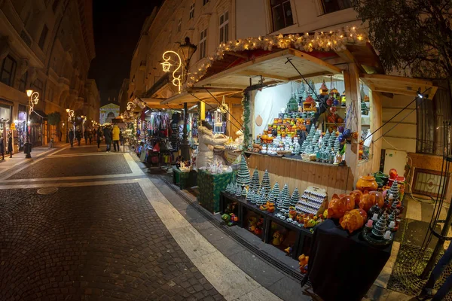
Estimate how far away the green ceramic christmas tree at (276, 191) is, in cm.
488.3
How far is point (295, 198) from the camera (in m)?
4.59
